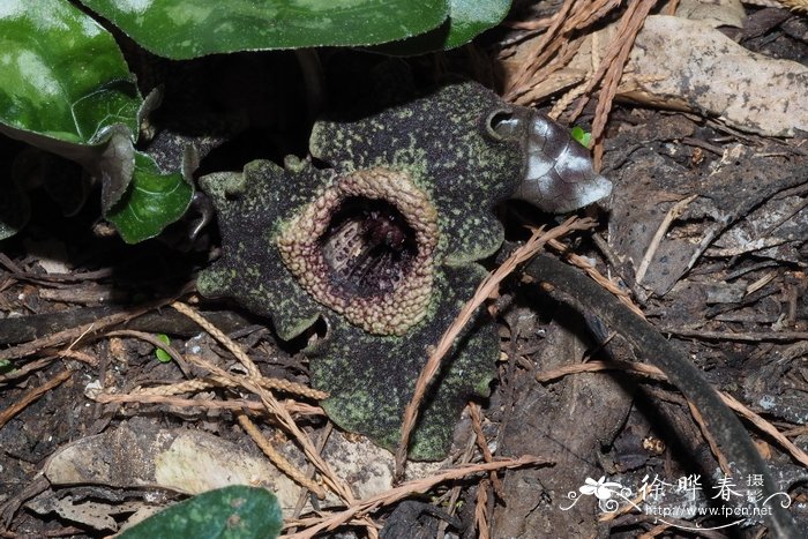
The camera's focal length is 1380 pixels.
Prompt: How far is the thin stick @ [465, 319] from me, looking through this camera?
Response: 23.3 cm

